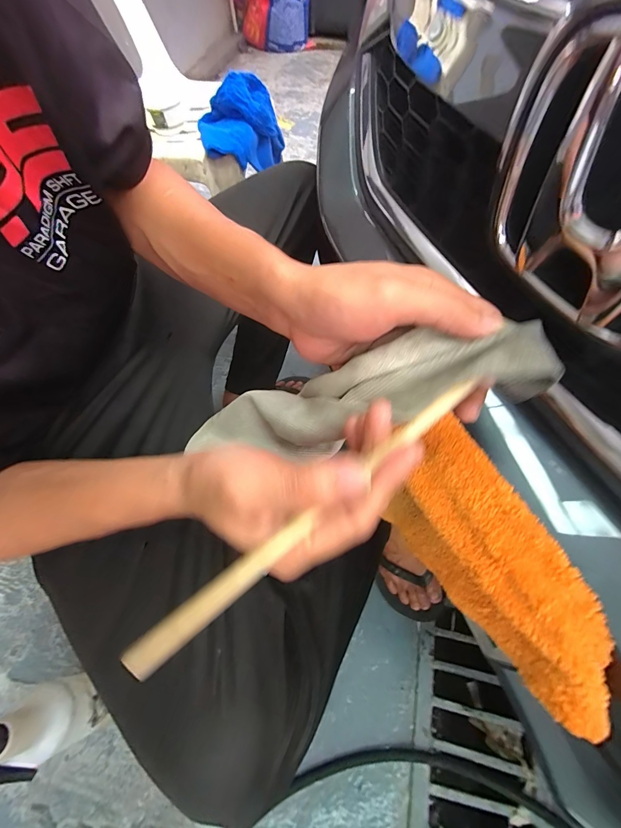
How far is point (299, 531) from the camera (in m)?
0.167
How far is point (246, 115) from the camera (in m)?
0.631
